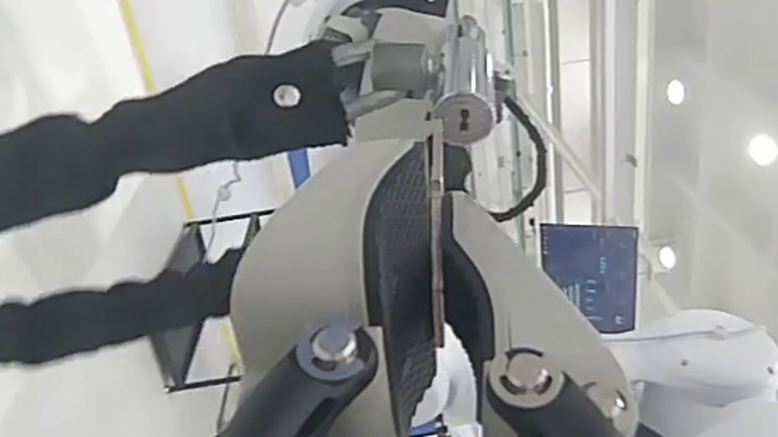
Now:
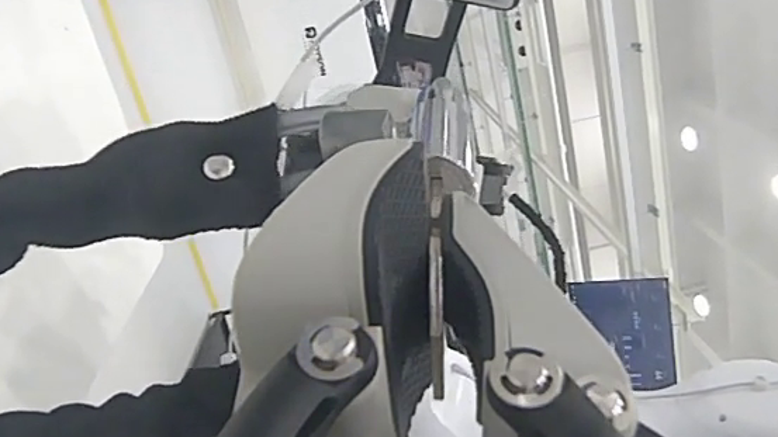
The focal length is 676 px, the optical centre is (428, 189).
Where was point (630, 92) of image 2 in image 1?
[623, 39]
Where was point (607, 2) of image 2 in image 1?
out of view
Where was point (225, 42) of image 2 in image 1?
out of view
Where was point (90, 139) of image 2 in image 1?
[88, 40]
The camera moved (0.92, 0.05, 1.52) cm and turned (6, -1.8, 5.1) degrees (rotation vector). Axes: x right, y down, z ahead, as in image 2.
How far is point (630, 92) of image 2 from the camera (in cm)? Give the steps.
Same point in image 1: (623, 39)
Lens distortion: small
Corrected for the turn = (623, 39) rotated by (-6, 1.8, -5.1) degrees = (631, 93)
Parallax in x = 631 - 630 = 1 px, too small to triangulate
Depth ~ 498.6 cm
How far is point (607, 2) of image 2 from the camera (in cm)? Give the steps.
Same point in image 1: out of view, so can't triangulate
Depth ~ 470.8 cm
